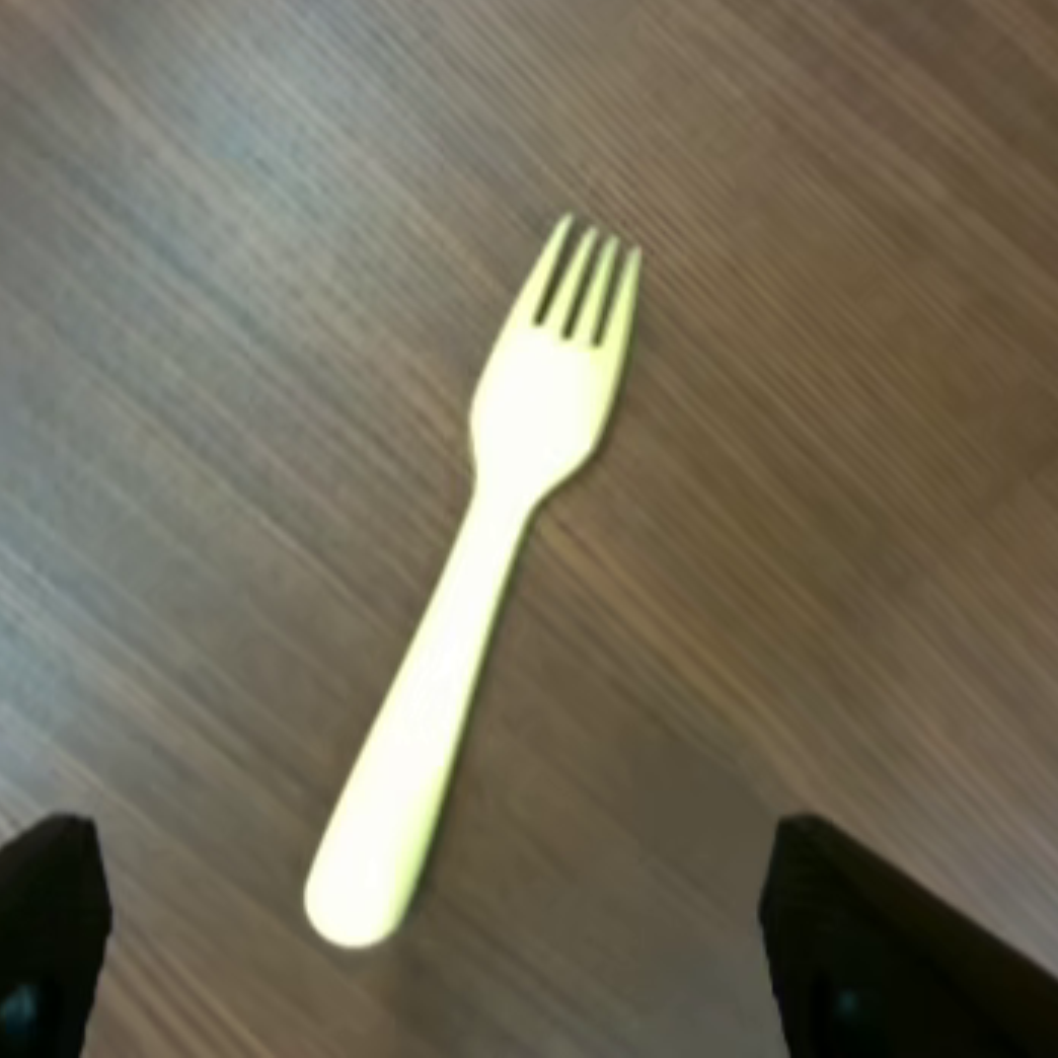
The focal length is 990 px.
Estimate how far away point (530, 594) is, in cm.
21.1
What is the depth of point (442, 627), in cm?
20.9
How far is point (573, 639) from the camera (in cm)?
21.2
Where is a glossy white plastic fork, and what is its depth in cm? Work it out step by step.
Pixel: (548, 384)
Endpoints: (324, 936), (610, 238)
Size in the image = √((610 − 324)² + (936 − 238)²) = 754 px
Physical size ≈ 16.1 cm
Depth = focal length × physical size ÷ size in the image = 990 × 16.1 ÷ 754 = 21.1 cm
